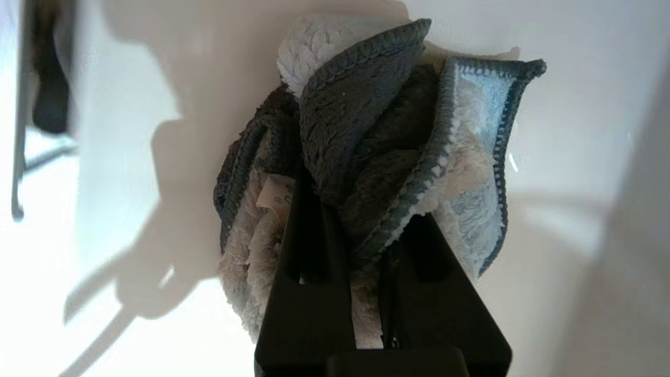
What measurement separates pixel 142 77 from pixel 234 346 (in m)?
0.115

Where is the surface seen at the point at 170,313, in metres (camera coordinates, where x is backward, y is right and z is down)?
(-0.157, -0.066, 0.051)

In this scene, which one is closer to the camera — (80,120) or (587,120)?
(80,120)

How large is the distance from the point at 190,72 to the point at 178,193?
4.6 centimetres

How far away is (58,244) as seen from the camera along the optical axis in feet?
0.460

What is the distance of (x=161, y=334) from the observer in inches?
6.20

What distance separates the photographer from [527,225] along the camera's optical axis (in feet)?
0.648

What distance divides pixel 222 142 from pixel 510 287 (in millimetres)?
159

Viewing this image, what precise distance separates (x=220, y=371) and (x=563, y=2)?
220 millimetres

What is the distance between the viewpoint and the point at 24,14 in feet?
0.410

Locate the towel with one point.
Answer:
(375, 140)

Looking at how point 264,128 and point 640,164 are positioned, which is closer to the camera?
point 264,128

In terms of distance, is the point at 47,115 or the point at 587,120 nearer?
the point at 47,115

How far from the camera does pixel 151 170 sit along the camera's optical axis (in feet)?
0.476

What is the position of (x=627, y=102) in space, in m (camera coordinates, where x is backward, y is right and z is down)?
(-0.192, 0.138, -0.041)

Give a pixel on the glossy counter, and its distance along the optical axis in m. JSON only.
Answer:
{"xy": [168, 49], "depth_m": 0.140}

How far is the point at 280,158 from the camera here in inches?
4.82

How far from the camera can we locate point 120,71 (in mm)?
136

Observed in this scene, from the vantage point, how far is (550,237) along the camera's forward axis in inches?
8.04
